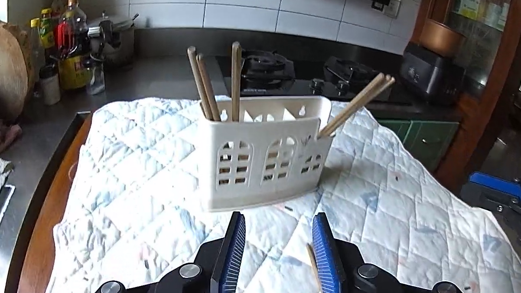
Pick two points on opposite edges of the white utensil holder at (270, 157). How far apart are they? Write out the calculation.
Actual span ~ 15.5 cm
Edges: (263, 97), (268, 203)
Span in pixels = sqrt((268 - 263)**2 + (203 - 97)**2) = 106 px
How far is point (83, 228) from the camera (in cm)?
27.6
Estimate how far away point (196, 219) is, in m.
0.35
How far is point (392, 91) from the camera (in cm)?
109.4
